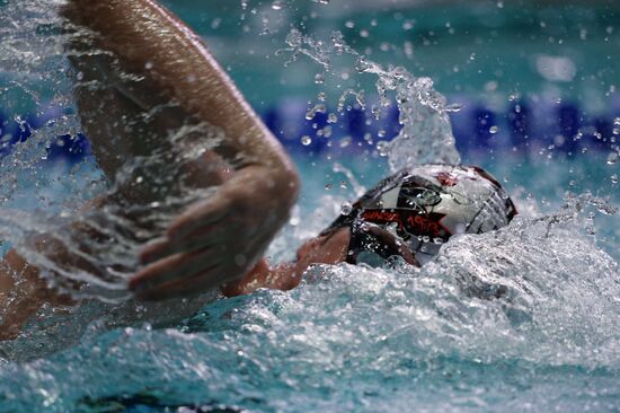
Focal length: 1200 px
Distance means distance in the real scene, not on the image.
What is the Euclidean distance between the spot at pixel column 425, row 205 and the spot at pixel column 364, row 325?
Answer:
0.9 ft
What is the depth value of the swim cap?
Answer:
4.6 ft
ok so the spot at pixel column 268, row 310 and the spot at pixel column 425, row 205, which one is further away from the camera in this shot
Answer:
the spot at pixel column 425, row 205
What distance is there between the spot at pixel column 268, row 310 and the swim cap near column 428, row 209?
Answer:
0.9 ft
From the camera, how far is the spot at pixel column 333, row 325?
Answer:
3.9 ft
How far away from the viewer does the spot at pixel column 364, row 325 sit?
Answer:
3.9 ft
